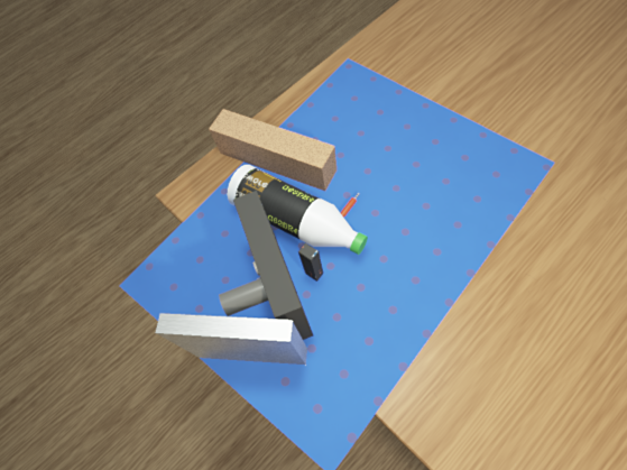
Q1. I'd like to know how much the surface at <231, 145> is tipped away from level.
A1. Around 90°.

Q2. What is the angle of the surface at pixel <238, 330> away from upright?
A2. Around 90°.

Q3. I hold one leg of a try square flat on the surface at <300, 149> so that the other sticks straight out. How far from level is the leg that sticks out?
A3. Around 90°.

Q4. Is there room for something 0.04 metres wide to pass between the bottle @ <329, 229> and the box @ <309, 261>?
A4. No.

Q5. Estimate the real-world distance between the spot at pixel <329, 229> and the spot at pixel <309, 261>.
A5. Around 0.06 metres.

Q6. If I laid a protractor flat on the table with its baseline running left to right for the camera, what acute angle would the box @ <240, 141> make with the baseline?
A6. Around 26°.

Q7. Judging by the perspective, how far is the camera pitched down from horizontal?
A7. Around 62°.

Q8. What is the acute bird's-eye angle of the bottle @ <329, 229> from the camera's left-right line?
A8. Around 32°.

